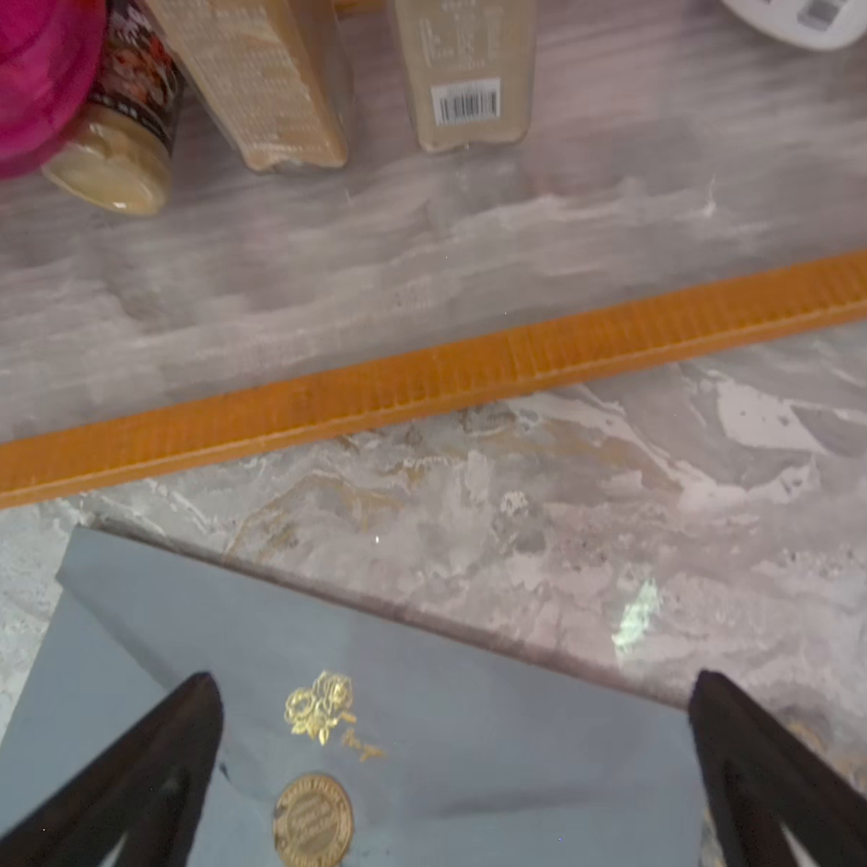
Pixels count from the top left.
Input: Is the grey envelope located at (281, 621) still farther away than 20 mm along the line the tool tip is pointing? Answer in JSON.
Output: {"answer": true}
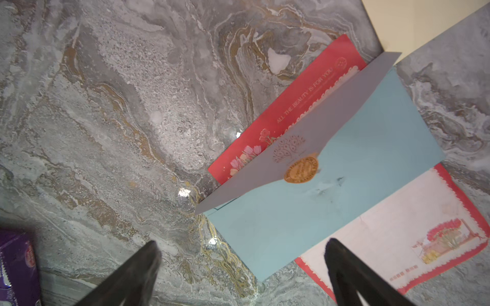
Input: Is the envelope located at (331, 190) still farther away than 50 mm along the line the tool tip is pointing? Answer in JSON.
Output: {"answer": true}
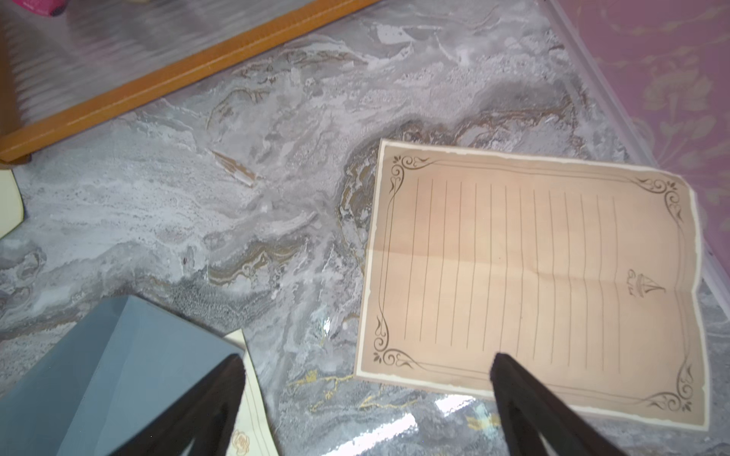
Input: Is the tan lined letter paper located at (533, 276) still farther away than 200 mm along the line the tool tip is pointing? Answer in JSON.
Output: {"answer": false}
